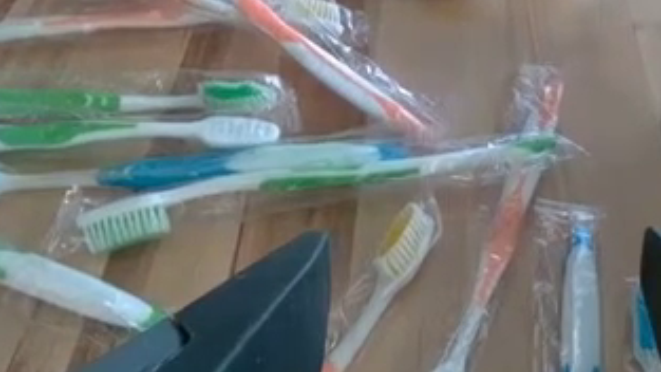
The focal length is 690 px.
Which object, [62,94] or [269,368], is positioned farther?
[62,94]

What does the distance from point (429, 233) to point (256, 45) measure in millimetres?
129

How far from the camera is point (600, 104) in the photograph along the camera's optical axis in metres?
0.307

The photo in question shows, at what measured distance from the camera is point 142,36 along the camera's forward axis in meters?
0.333

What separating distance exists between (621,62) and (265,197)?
188mm

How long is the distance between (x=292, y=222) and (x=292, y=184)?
1.5 centimetres

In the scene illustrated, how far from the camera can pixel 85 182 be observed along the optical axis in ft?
0.920

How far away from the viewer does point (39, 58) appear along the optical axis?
1.062 feet

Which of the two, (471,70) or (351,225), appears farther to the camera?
(471,70)

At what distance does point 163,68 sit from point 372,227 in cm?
12.5

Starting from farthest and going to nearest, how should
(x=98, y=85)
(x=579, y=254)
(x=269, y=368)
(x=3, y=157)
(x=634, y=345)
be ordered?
(x=98, y=85) > (x=3, y=157) > (x=579, y=254) > (x=634, y=345) > (x=269, y=368)

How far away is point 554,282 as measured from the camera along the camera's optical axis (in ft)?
0.831

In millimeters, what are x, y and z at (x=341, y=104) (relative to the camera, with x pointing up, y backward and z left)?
(36, -307, -6)

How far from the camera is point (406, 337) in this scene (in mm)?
243

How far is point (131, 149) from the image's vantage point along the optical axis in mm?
291

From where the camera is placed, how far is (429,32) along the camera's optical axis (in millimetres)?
335

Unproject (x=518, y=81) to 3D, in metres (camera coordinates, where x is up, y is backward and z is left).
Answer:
(0.049, -0.315, -0.089)

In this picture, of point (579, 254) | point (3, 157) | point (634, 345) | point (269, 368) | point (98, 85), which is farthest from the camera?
point (98, 85)

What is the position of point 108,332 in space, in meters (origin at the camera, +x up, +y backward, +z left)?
(-0.048, -0.246, 0.072)

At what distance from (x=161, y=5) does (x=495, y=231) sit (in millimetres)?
196

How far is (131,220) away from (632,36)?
0.254 meters

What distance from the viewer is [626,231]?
0.266 m
